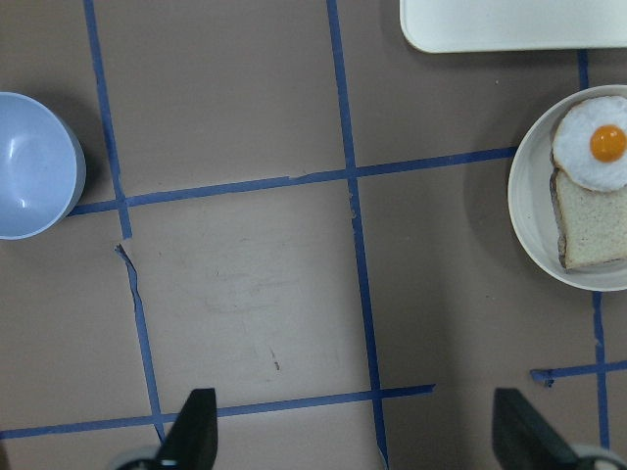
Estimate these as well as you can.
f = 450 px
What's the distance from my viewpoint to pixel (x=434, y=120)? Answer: The range from the camera to pixel (x=434, y=120) is 45.5 centimetres.
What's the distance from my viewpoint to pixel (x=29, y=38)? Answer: The range from the camera to pixel (x=29, y=38) is 45.3 centimetres.
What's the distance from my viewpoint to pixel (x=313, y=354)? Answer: The range from the camera to pixel (x=313, y=354) is 48.3 centimetres.
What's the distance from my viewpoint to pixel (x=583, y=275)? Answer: The range from the camera to pixel (x=583, y=275) is 45.4 centimetres.
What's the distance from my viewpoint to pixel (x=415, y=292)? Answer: The range from the camera to pixel (x=415, y=292) is 47.4 centimetres.
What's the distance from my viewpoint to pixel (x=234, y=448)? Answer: The range from the camera to pixel (x=234, y=448) is 49.5 centimetres.
